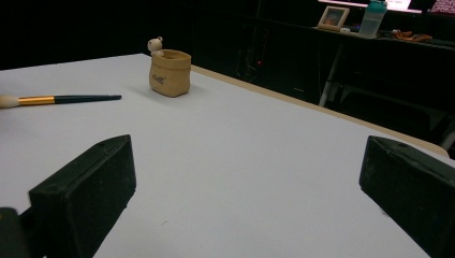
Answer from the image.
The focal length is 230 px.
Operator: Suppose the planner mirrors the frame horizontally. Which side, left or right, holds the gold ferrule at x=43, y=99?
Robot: right
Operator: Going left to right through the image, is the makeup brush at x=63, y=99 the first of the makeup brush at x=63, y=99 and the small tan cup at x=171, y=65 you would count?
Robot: yes
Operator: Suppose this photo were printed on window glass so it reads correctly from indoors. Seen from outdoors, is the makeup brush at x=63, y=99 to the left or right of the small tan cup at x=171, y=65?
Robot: right
